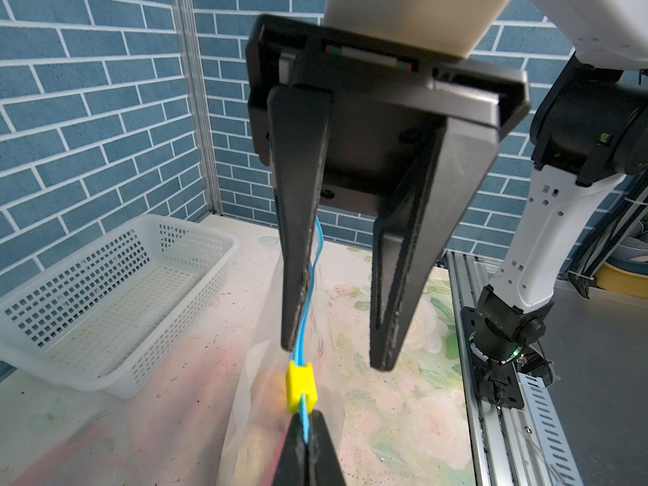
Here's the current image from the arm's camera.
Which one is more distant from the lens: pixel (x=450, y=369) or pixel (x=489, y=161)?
Pixel (x=450, y=369)
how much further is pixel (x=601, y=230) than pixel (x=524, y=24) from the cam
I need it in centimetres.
9.8cm
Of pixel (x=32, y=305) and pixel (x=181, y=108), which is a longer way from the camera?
Pixel (x=181, y=108)
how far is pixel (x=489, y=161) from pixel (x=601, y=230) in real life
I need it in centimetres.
78.0cm
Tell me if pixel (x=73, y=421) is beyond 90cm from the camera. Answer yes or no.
No
